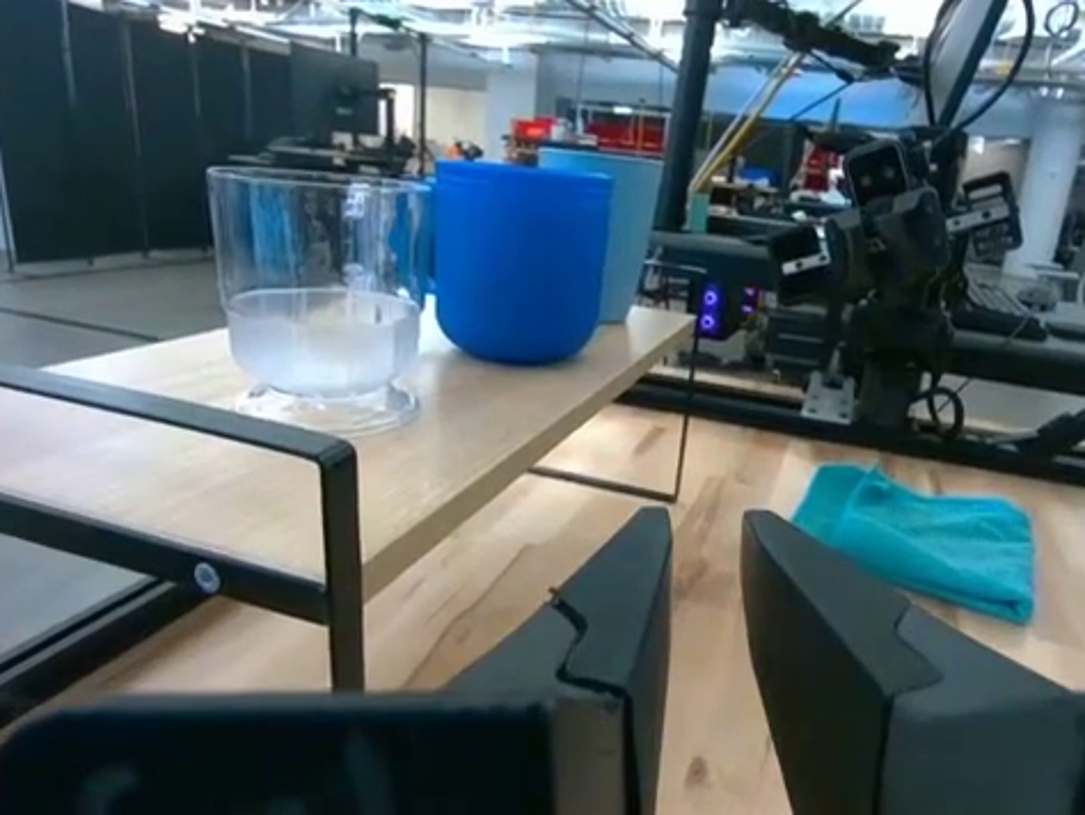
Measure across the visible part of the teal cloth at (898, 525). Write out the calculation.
Physical span: about 19.1 cm
Edge pixels: (805, 496), (1033, 569)
Apparent span = sqrt((1033 - 805)^2 + (569 - 496)^2) = 239 px
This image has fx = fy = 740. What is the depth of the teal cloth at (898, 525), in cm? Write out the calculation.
Depth = focal length * physical span / apparent span = 740 * 19.1 / 239 = 59.1 cm
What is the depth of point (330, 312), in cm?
25.5
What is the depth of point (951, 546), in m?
0.62
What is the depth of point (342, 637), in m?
0.18
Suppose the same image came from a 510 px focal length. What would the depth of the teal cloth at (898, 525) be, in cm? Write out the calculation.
Depth = focal length * physical span / apparent span = 510 * 19.1 / 239 = 40.8 cm
